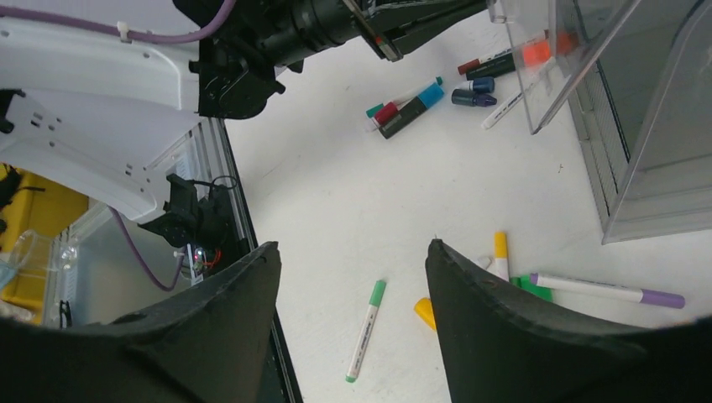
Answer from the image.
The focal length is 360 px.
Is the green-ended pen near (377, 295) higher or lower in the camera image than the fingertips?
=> lower
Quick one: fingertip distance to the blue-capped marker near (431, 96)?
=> 0.417 metres
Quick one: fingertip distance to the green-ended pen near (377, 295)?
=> 0.314 metres
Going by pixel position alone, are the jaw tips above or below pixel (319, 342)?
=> above
